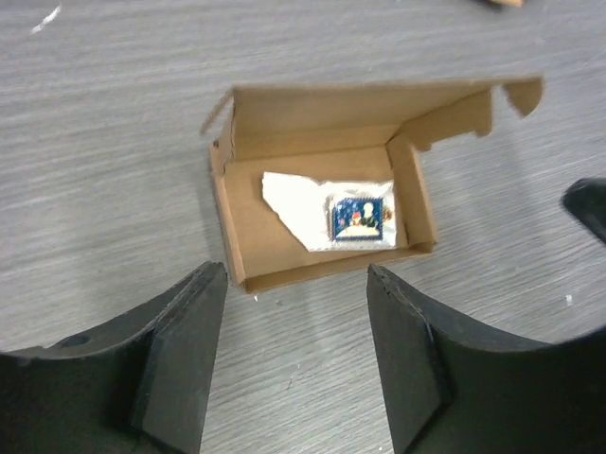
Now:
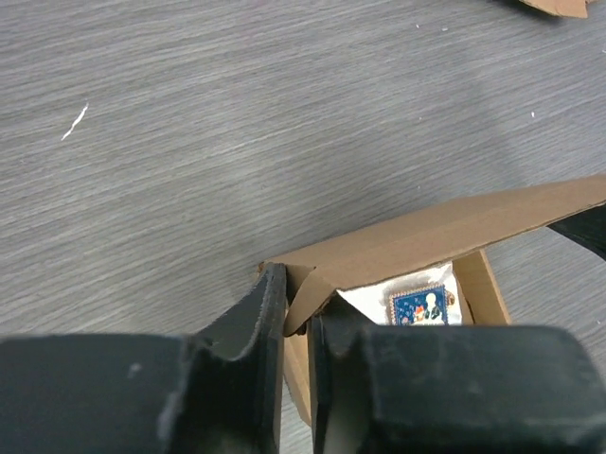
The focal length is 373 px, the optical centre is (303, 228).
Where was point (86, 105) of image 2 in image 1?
[59, 6]
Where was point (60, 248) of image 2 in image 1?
[15, 128]
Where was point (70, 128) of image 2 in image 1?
[40, 23]
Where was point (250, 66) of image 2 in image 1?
out of view
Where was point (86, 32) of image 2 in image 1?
out of view
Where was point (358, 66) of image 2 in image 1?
[318, 16]
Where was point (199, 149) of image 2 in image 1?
[162, 62]
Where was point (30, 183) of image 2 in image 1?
out of view
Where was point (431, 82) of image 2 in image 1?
[383, 39]
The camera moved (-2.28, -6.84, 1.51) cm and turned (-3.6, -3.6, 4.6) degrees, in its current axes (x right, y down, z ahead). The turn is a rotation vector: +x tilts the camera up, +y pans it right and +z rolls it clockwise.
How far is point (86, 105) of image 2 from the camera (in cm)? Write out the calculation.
Match in image 1: (59, 6)
Lens distortion: small
With the camera's turn undone = (59, 6) rotated by (3.6, 3.6, -4.6) degrees = (65, 3)
Disparity in y = 3 − 105 = -102 px
Pixels from centre = 3 − 228 = -225 px
Depth = (focal length × move down − pixels from centre × move ahead) ÷ disparity = (373 × (-6.84) − (-225) × 1.51) ÷ (-102) = (-2551.32 − (-339.75)) ÷ (-102) = -2211.57 ÷ (-102) = 21.7 cm
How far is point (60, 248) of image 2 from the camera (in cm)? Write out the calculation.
Match in image 1: (15, 128)
Lens distortion: small
With the camera's turn undone = (15, 128) rotated by (3.6, 3.6, -4.6) degrees = (39, 130)
Disparity in y = 130 − 248 = -118 px
Pixels from centre = 130 − 228 = -98 px
Depth = (focal length × move down − pixels from centre × move ahead) ÷ disparity = (373 × (-6.84) − (-98) × 1.51) ÷ (-118) = (-2551.32 − (-147.98)) ÷ (-118) = -2403.34 ÷ (-118) = 20.4 cm
